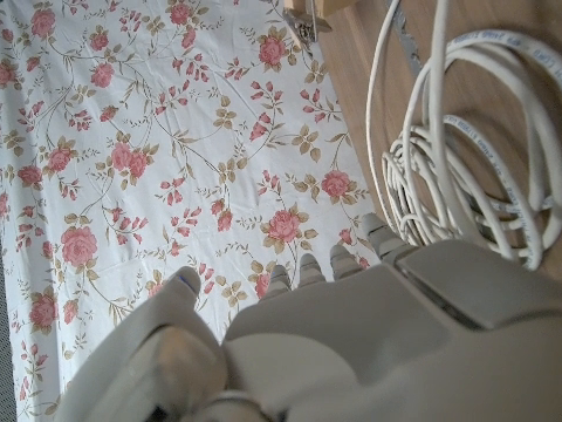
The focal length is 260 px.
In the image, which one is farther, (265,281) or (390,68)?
(265,281)

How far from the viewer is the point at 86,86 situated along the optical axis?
1.961 feet

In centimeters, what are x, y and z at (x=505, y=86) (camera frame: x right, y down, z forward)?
(12.2, -6.3, 15.9)

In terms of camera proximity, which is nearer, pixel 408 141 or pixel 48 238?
pixel 408 141

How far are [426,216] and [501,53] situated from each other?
120 millimetres

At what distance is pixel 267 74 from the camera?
0.541m

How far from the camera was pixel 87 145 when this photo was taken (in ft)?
1.862

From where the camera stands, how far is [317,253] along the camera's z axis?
48.1 centimetres

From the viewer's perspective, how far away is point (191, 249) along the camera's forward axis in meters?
0.504

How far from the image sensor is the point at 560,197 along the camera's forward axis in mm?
137

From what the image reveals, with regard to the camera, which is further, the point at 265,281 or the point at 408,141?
the point at 265,281

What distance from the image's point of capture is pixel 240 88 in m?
0.544

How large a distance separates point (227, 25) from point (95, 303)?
24.22 inches

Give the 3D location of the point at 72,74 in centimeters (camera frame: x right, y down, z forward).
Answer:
(-52.6, -31.6, 60.9)

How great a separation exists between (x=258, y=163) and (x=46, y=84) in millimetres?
597

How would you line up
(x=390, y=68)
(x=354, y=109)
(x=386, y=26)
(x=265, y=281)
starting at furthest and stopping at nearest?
(x=265, y=281) → (x=354, y=109) → (x=390, y=68) → (x=386, y=26)

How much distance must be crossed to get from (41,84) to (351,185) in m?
0.790

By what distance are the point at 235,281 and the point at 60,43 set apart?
2.405 ft

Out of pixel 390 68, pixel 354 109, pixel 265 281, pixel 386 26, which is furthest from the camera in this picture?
pixel 265 281

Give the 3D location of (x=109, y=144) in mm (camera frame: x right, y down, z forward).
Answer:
(-395, -140, 563)

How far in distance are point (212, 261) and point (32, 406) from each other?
478 millimetres

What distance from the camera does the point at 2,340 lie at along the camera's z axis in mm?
982

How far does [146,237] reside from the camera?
1.699 ft
